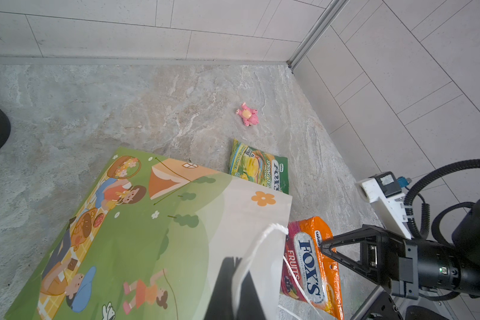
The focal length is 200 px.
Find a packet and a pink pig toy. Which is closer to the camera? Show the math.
Packet: at (259, 167), depth ≈ 49.3 cm
Pink pig toy: at (247, 113), depth ≈ 55.5 cm
Comparison: 49.3 < 55.5
Closer: packet
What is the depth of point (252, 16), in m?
0.568
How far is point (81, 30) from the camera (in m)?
0.422
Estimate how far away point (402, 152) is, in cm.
59.3
